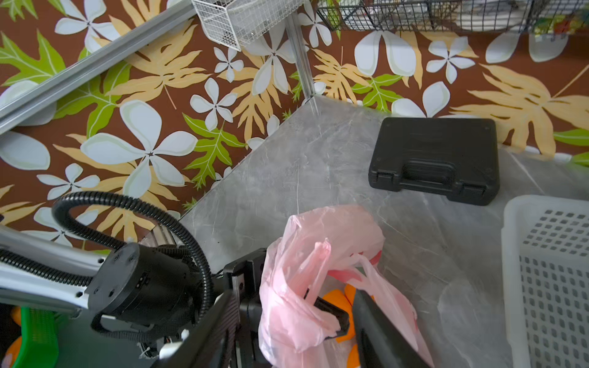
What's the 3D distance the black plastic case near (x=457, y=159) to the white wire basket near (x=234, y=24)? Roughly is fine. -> 54 centimeters
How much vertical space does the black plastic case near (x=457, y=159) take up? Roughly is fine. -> 7 centimeters
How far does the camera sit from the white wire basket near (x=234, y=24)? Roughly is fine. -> 45 centimeters
